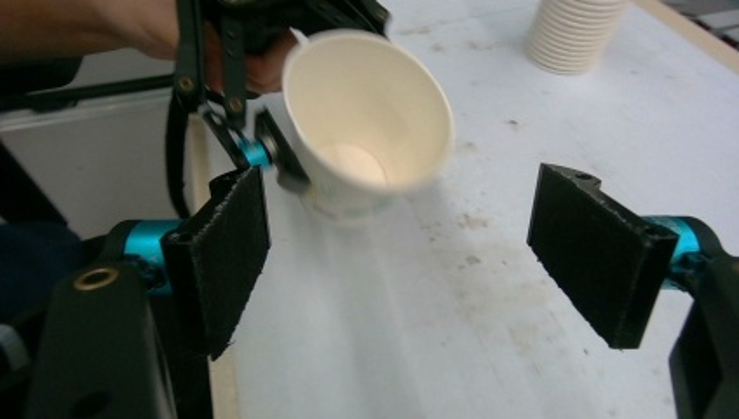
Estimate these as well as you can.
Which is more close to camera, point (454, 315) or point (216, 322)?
point (216, 322)
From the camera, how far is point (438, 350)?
approx. 22.2 centimeters
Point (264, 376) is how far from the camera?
approx. 21.4 centimeters
